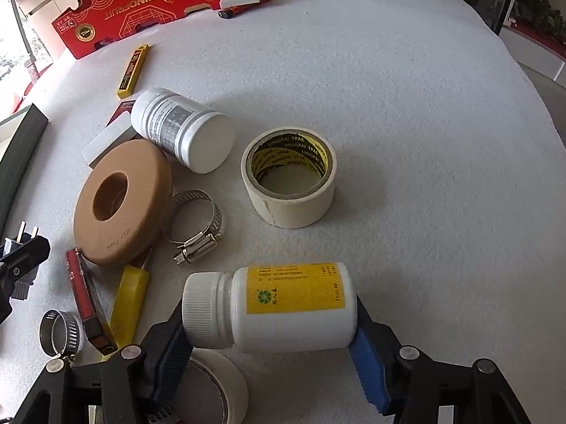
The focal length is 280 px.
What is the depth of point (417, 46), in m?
0.206
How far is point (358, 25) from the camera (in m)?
0.227
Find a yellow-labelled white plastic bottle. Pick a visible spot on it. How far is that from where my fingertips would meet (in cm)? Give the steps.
Where the fingertips would meet: pixel (273, 303), depth ≈ 12.9 cm
Yellow-labelled white plastic bottle: pixel (281, 308), depth ≈ 8.9 cm
Forward = object depth - fingertip depth = 8.9 - 12.9 = -4.0 cm
Right of the fingertips ≈ 0.2 cm
Down from the fingertips ≈ -1.0 cm
Total distance = √(forward² + right² + down²) = √((-4.0)² + 0.2² + (-1.0)²) = 4.1 cm
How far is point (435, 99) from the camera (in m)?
0.176
